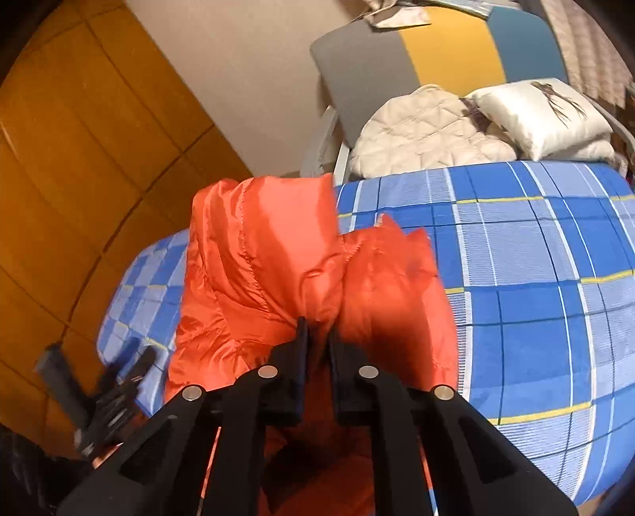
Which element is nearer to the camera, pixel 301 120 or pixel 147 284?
pixel 147 284

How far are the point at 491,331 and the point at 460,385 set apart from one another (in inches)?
2.83

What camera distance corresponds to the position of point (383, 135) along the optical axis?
0.710 m

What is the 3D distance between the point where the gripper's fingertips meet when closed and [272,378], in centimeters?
5.9

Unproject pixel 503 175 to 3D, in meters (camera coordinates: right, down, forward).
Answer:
(0.339, -0.164, 0.330)

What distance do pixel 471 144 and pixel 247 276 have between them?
75.2 centimetres

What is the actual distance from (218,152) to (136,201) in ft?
2.384

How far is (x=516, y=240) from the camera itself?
0.866ft

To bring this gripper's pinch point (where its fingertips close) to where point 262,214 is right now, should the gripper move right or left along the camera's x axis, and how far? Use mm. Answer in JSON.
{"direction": "left", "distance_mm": 33}

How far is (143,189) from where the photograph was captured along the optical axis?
1.028m

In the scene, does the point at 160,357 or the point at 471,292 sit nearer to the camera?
the point at 471,292

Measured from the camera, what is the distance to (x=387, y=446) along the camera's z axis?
4.6cm

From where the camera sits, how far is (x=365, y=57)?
70.2cm

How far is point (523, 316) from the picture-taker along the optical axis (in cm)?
21.0

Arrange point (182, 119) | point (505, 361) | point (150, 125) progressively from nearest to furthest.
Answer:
1. point (505, 361)
2. point (150, 125)
3. point (182, 119)

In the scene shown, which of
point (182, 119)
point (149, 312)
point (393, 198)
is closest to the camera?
point (393, 198)

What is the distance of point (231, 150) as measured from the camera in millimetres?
1611

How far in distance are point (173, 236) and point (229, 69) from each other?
1.133 meters

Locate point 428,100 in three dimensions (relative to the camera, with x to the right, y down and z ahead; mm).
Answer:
(383, -574, 647)

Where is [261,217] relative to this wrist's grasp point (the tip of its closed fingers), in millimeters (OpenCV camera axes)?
(-33, -63, 5)

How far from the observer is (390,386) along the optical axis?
0.223 feet

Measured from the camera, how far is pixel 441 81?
66.0 centimetres

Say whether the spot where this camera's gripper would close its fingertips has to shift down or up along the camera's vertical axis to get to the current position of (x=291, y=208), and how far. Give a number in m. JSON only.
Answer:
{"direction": "up", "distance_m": 0.068}

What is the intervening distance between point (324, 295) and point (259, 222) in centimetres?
5.5

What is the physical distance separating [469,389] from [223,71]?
1.786m

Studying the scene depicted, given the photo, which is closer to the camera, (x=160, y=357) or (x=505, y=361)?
(x=505, y=361)

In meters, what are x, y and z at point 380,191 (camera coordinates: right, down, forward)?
(0.118, -0.139, 0.440)
